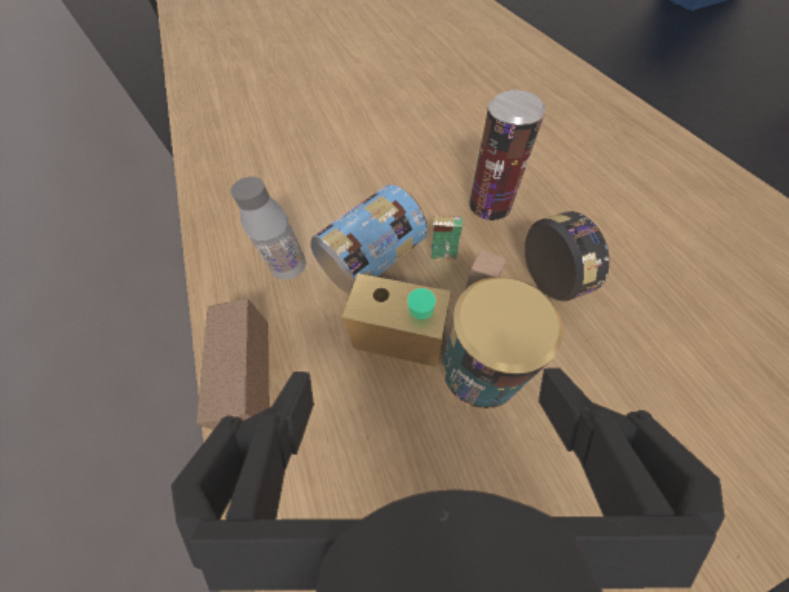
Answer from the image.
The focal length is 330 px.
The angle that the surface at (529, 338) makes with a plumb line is 90 degrees.
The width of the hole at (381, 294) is 0.6 inches.
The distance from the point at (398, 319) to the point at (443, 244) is 5.1 inches.
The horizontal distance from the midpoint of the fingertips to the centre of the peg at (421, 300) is 3.6 inches.
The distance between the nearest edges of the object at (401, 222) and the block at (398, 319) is 0.3 inches.
